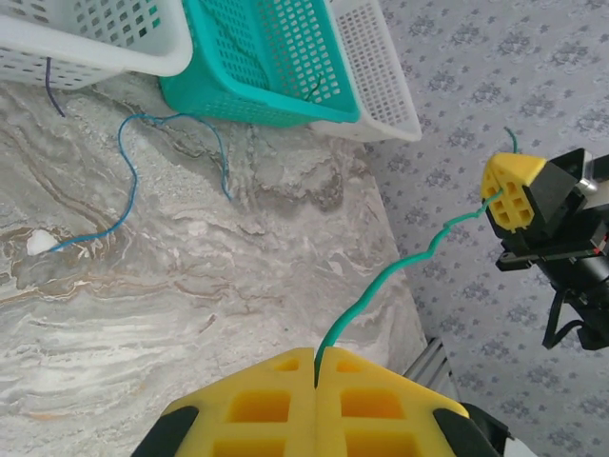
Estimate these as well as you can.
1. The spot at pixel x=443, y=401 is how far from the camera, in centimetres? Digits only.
6.5
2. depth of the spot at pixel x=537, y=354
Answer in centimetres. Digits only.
67.2
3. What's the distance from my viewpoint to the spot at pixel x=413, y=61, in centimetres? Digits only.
73.5
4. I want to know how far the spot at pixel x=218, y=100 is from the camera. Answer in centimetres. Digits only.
34.9
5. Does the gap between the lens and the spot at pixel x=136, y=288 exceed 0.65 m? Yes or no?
no
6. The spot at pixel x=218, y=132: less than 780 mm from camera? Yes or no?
yes
